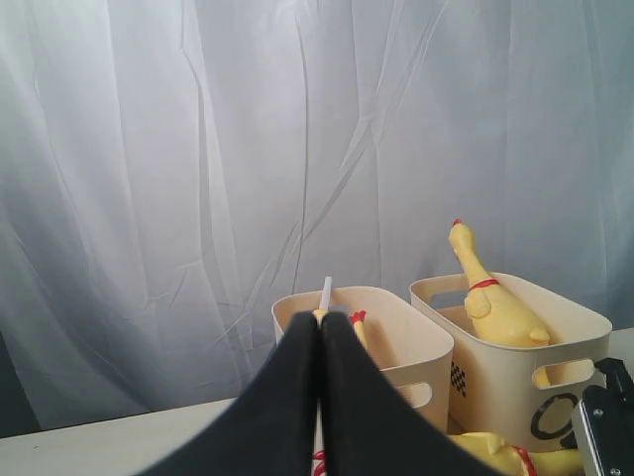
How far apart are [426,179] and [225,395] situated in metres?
0.524

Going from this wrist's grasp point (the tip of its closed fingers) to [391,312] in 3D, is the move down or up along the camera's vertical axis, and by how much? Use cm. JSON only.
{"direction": "down", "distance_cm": 10.5}

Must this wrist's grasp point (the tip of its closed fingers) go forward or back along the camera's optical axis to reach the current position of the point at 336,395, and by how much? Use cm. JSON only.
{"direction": "back", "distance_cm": 3.9}

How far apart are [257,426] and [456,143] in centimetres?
83.4

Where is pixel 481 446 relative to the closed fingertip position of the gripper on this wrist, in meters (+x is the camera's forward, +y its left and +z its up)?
(0.363, -0.161, -0.194)

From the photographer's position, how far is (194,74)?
743mm

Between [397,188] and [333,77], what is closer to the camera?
[333,77]

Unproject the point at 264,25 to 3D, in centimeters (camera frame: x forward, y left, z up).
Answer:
(74.5, 7.9, 28.8)

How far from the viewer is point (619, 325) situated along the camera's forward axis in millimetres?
1003

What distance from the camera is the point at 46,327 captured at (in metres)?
0.846

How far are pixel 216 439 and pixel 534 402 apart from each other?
544 millimetres

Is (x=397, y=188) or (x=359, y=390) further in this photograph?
(x=397, y=188)

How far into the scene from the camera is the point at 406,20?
783 mm

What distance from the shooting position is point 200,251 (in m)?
0.809

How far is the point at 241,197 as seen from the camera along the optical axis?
2.622 ft

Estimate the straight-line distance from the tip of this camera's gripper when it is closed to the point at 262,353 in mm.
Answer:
787

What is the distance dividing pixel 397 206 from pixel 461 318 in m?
0.216

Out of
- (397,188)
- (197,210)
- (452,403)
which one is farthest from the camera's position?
(397,188)

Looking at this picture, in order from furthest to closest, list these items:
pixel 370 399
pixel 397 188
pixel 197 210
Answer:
1. pixel 397 188
2. pixel 197 210
3. pixel 370 399

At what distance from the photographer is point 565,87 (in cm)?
86.1

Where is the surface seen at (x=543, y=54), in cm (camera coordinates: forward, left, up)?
(83.8, -38.7, 27.4)

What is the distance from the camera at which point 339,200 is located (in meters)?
0.832

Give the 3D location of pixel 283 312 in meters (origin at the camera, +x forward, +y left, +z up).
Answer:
(0.676, 0.044, -0.135)

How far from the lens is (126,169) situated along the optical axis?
29.94 inches

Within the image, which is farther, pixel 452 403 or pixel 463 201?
pixel 463 201

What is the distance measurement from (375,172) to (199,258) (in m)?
0.330

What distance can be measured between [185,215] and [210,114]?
167 millimetres
